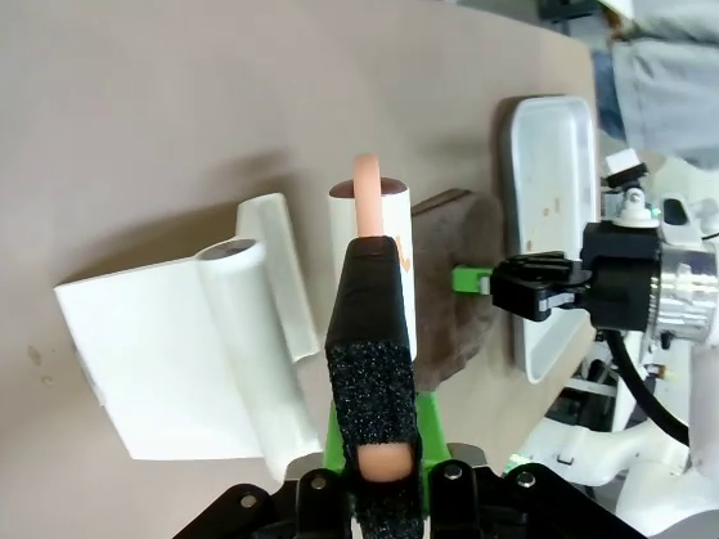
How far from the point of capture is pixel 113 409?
0.208 meters

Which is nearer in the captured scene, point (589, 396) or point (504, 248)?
point (504, 248)

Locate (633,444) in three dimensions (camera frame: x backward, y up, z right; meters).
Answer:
(-0.753, -0.336, 0.536)

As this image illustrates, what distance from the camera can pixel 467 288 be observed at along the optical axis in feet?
1.330

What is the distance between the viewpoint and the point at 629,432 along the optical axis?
784 mm

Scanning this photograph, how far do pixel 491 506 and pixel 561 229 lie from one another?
0.644 meters

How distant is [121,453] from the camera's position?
21.7cm

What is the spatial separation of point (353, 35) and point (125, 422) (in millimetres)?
291

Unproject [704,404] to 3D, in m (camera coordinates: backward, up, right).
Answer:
(-0.283, -0.102, 0.271)

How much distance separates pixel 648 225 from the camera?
301 millimetres

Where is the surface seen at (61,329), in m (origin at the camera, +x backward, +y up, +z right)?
(-0.191, -0.026, -0.144)

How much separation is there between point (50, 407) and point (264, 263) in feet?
0.451

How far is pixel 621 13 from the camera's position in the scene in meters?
1.031

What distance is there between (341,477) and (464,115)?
1.315ft

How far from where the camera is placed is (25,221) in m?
0.174

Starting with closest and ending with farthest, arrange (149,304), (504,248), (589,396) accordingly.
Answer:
(149,304) < (504,248) < (589,396)

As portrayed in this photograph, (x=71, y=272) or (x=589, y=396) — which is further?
(x=589, y=396)

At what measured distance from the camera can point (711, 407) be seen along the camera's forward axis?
27.6 centimetres

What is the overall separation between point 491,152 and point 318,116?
24.9 cm

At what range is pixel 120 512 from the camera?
0.214 metres

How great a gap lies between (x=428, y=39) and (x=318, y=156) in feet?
0.572

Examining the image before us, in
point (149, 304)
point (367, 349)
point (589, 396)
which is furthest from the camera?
point (589, 396)

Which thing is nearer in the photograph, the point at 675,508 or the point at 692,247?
the point at 692,247
